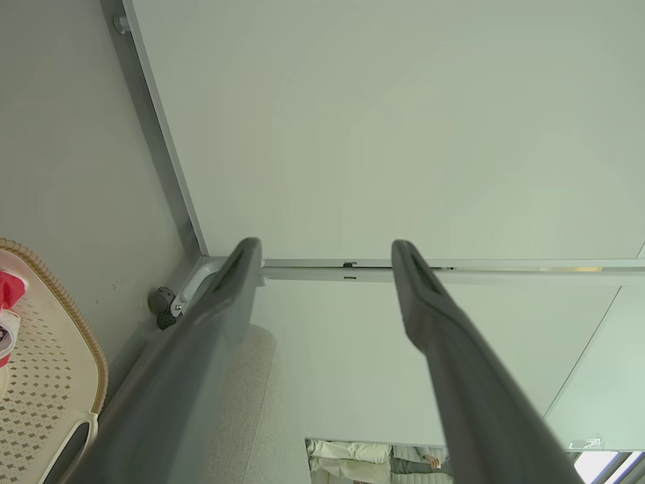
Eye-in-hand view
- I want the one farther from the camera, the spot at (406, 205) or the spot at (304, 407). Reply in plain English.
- That would be the spot at (304, 407).
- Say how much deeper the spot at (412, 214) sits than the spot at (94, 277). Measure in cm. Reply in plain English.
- By about 19.6 centimetres.
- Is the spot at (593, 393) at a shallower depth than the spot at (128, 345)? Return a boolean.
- false
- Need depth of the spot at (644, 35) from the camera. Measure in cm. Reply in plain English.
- It's 62.5 centimetres away.
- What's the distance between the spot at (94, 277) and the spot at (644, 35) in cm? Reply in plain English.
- Roughly 120.7 centimetres in a straight line.
